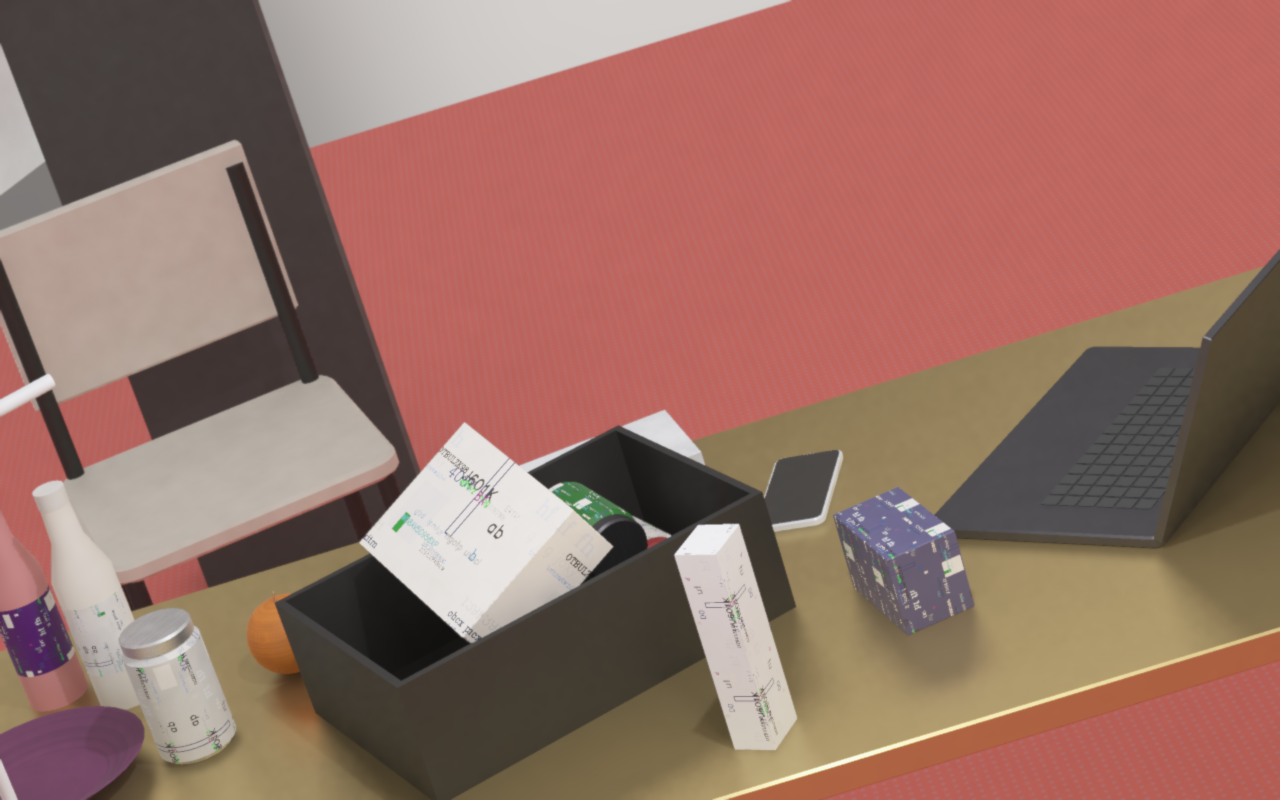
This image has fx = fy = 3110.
Give me the depth of the bottle near column 87, row 597. A rough figure will do. About 2.9 metres
Of the box near column 904, row 560 and the point at column 949, row 222, which has the smaller depth? The box near column 904, row 560
Judging from the image, how far is the bottle near column 87, row 597 from the box near column 904, row 560? A rough figure will do. About 0.8 metres
Depth ordering question: the point at column 2, row 506 in front of the laptop near column 1129, row 434 relative to the camera? True or false? False
Please determine whether the point at column 909, row 630 is closer to the camera than the point at column 731, row 272. True or false? True
Report the depth value at the point at column 1092, row 304. A rough figure will do. About 5.3 metres
